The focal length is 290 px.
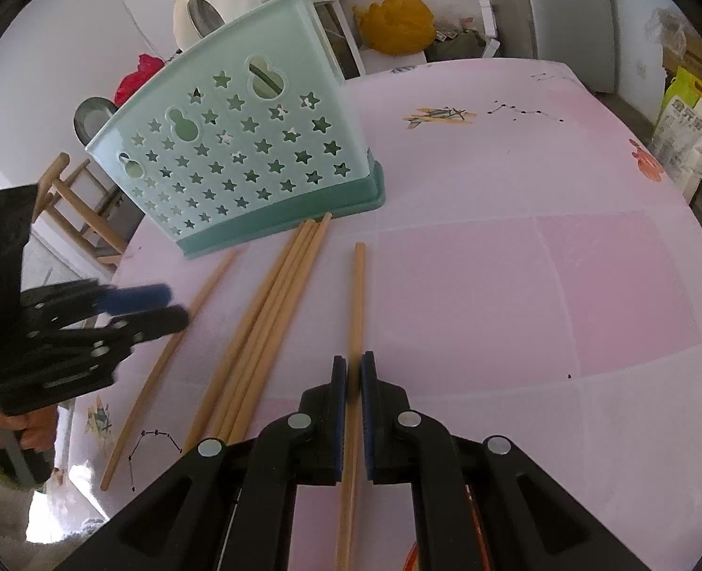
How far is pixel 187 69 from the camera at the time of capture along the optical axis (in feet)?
0.336

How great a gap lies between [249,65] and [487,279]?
0.160 m

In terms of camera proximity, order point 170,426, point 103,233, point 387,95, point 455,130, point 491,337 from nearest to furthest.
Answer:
point 491,337 → point 170,426 → point 455,130 → point 387,95 → point 103,233

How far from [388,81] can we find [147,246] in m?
0.389

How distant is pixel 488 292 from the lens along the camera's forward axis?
0.129 m

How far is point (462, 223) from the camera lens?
0.516ft

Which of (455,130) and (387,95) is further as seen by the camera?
(387,95)

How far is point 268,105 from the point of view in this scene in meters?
0.129

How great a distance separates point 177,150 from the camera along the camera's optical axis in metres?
0.146

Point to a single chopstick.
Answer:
[358,294]

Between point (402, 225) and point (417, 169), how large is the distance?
5.9 cm

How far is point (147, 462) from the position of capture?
131mm

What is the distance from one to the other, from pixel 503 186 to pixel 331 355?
5.84 inches

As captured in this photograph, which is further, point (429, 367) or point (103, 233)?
point (103, 233)

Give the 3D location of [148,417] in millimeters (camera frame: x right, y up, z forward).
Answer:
(-142, -91, 151)

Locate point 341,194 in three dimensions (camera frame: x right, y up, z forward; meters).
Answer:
(-0.006, 0.059, 0.181)

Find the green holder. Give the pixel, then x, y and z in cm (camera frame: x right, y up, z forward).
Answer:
(241,157), at (-6.7, 7.9, 15.6)

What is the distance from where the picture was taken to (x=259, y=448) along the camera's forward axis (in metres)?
0.065

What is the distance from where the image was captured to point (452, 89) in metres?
0.267
